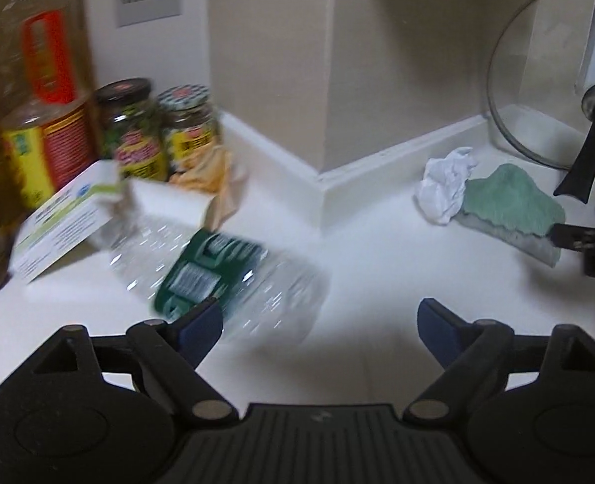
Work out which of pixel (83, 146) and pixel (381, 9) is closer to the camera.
Pixel (381, 9).
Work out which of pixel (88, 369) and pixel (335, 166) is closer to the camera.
Pixel (88, 369).
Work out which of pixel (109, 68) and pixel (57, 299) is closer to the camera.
Pixel (57, 299).
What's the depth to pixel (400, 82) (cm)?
~31.9 cm.
